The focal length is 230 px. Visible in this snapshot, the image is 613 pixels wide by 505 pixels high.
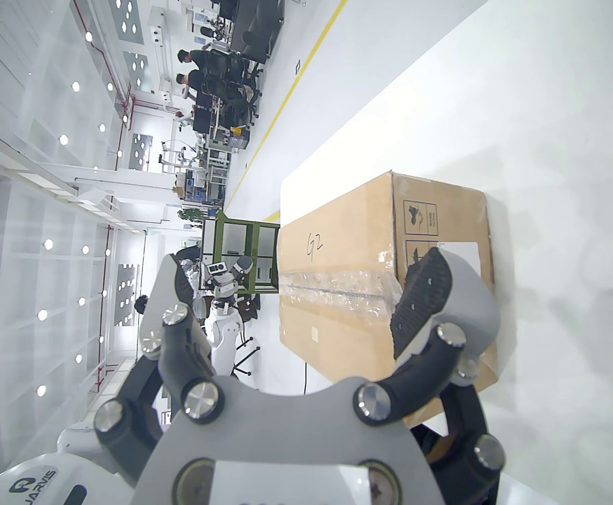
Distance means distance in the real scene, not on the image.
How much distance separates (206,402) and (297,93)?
3.082 metres

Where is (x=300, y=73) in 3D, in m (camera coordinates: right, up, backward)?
(0.018, 1.919, -2.519)

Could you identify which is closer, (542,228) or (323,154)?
(542,228)

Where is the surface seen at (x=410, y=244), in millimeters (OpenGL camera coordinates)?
(103, -1, -209)

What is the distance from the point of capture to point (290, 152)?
8.751ft

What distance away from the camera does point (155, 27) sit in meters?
4.242

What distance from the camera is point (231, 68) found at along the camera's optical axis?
3.830 meters

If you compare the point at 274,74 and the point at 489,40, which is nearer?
the point at 489,40

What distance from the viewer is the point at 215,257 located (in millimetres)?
2027

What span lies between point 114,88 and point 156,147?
1570 mm

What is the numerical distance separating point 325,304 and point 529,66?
37.6 centimetres

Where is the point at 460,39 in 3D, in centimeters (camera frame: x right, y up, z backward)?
(23.3, 29.3, -29.7)

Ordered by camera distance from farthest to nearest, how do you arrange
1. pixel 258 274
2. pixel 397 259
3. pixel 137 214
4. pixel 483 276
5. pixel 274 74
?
pixel 137 214
pixel 274 74
pixel 258 274
pixel 483 276
pixel 397 259

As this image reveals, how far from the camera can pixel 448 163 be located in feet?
1.052

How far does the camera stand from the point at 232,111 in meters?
4.212

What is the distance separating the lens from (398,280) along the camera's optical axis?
20.2 cm

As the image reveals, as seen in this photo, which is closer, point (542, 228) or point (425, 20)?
point (542, 228)

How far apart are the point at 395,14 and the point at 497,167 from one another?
166.1 cm

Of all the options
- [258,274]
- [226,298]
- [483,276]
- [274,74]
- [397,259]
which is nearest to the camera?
[397,259]

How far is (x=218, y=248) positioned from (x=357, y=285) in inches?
76.06

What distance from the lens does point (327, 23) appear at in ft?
6.632

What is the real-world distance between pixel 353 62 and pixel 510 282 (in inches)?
78.30

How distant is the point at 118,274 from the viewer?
5.820m
